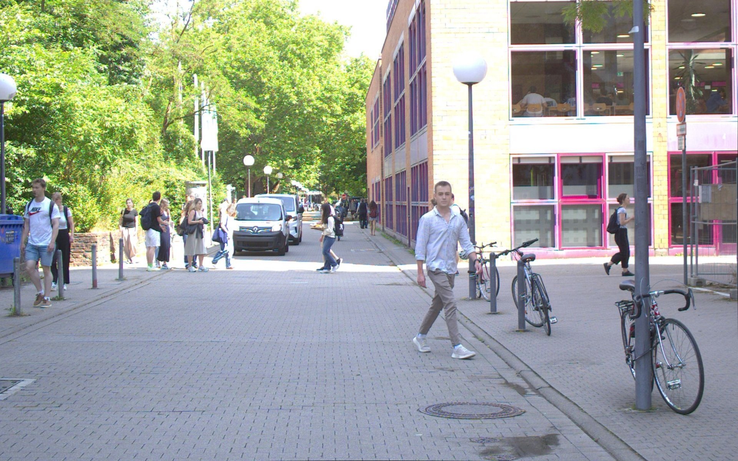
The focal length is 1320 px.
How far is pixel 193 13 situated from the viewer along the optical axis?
70.8 meters

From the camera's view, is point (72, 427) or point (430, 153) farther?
point (430, 153)

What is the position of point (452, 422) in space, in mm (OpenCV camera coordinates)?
(621, 1412, 9524)

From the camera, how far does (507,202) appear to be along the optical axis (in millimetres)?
34242

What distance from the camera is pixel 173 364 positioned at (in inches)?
515

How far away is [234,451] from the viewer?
8374 mm

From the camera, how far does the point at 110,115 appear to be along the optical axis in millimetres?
33191

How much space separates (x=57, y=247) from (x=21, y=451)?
11555mm

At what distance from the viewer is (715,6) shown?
130 feet

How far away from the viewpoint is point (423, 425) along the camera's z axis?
9.35 m

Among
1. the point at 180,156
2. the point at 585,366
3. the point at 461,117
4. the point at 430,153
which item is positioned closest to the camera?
the point at 585,366

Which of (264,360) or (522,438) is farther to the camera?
(264,360)

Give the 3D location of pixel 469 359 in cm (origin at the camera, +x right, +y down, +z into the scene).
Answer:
(103, 134, 1328)

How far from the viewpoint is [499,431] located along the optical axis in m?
9.19

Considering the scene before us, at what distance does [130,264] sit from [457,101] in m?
9.39

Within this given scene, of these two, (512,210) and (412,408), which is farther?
(512,210)

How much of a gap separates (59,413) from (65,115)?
26493 mm

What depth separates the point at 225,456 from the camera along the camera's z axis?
8204mm

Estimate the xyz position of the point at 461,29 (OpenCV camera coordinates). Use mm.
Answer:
(2453, -5059, 34148)

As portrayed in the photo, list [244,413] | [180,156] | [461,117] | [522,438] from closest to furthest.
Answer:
1. [522,438]
2. [244,413]
3. [461,117]
4. [180,156]

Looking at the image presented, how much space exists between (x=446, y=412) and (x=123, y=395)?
280cm

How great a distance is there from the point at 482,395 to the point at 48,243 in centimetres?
1028

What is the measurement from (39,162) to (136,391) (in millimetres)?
23516
